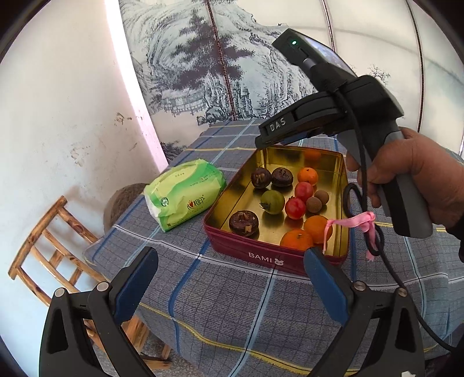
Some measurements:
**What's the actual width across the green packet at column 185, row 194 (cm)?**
9 cm.

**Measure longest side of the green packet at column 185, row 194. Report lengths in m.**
0.14 m.

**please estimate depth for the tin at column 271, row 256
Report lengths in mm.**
185 mm.

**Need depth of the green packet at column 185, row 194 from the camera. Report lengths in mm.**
275 mm.

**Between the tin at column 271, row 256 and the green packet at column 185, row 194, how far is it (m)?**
0.16 m.

